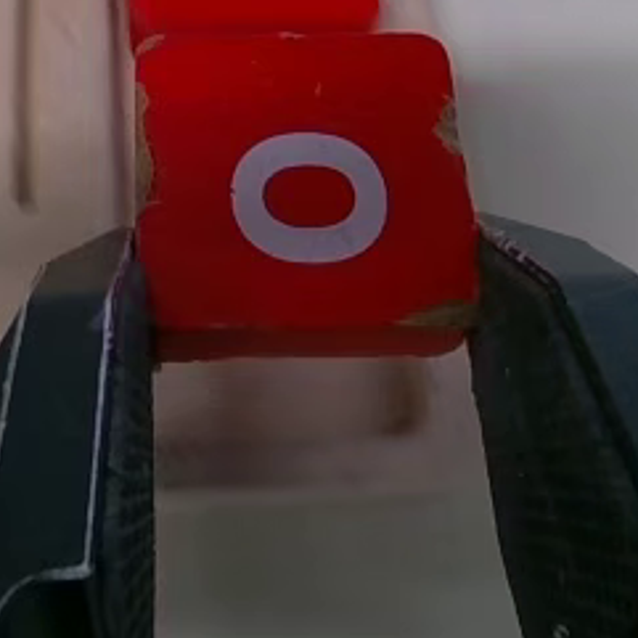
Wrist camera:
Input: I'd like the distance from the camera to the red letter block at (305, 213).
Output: I'd estimate 9.5 centimeters.
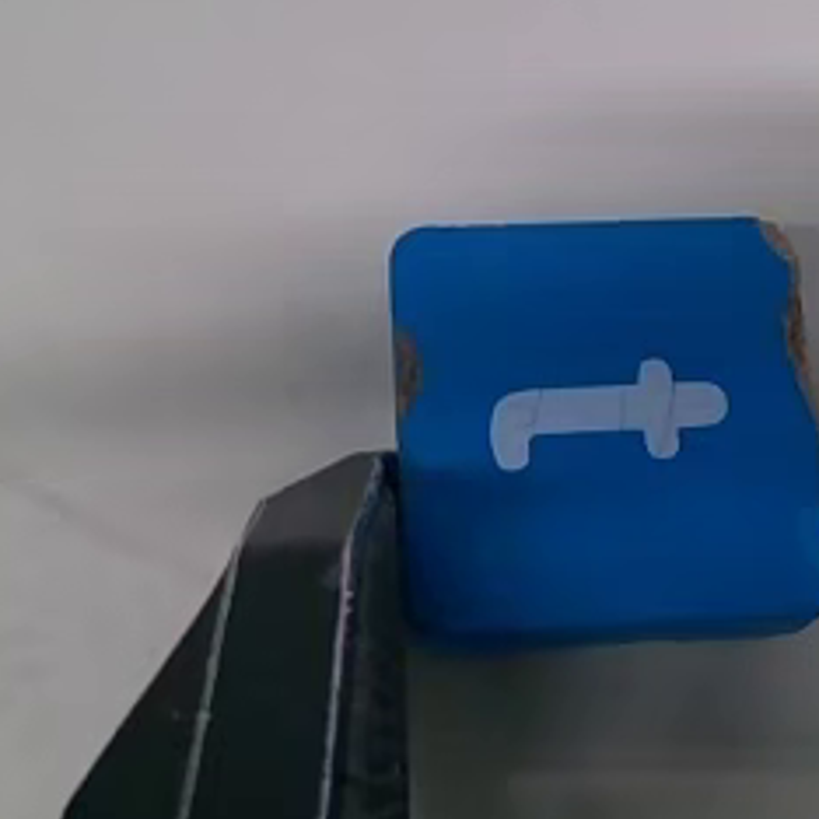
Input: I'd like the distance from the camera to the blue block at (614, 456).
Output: I'd estimate 9.8 centimeters.
